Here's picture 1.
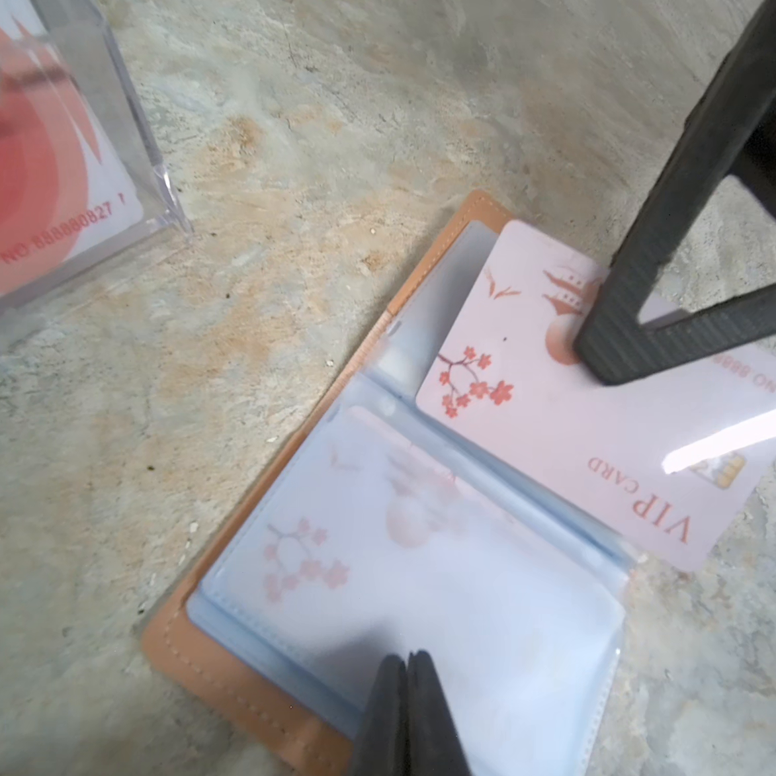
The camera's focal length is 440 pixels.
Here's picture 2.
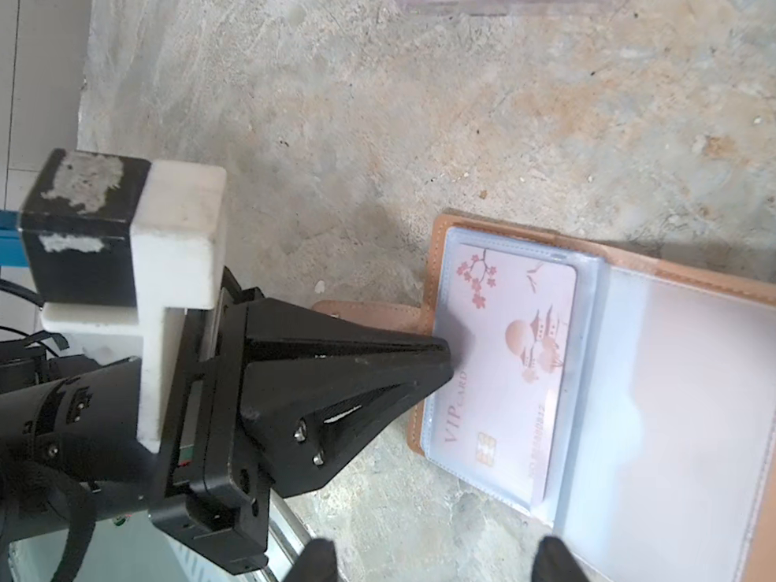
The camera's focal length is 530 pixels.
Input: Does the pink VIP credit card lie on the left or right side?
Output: right
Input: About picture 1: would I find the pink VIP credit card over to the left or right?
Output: right
